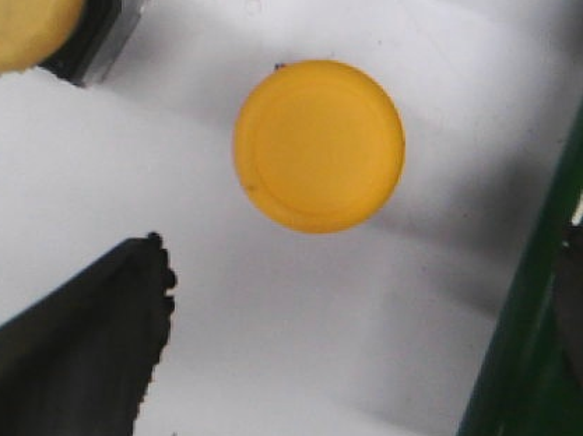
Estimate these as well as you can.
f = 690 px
1. Looking through the wrist camera, do I go up or down to face the yellow button seen at (319,137) head-on?
up
2. How much approach distance remains between the fingertips and the yellow button seen at (319,137) (cm)? Leave out the unit.
4.3
3. How far across, left or right, is the yellow button seen at (319,137) from the jaws (cm)?
0.8 left
